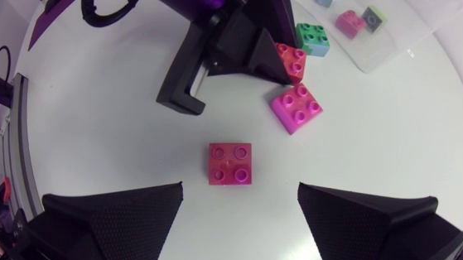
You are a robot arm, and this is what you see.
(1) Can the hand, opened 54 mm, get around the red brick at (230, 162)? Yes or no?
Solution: yes
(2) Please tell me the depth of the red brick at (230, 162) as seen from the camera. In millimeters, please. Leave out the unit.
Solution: 137
